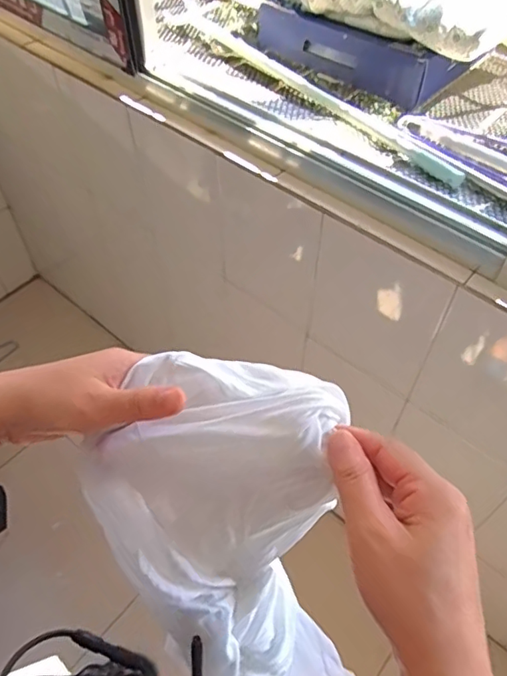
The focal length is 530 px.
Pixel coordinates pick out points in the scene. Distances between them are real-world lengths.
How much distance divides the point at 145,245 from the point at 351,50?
100.9cm

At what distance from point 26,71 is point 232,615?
1.30 m

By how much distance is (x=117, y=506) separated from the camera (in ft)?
1.21

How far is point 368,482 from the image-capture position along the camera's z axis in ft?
0.86

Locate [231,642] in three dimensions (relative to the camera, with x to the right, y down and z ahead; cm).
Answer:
(-1.8, 25.1, 44.6)

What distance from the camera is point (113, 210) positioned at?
1.67 m

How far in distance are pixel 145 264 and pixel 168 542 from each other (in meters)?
1.47

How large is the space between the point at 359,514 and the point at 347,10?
2.998 ft

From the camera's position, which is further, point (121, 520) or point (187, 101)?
point (187, 101)

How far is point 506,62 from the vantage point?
39.44 inches

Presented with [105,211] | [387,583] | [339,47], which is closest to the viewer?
[387,583]

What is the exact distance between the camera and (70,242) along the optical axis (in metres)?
1.67

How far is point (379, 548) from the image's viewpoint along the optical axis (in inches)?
9.61

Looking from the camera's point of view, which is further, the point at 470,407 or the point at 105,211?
the point at 105,211

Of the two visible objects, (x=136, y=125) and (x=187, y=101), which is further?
(x=136, y=125)

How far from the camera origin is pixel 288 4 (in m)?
0.95

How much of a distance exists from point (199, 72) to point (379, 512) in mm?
862

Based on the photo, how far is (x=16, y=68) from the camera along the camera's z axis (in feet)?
4.07

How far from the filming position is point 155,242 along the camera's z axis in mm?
1757

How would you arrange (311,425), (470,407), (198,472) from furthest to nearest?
(470,407) > (198,472) > (311,425)

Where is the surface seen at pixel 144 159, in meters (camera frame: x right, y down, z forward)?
(-0.329, -0.541, 1.590)

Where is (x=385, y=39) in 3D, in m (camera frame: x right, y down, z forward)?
(0.229, -0.516, 0.892)

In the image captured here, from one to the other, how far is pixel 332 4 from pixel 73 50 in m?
0.45
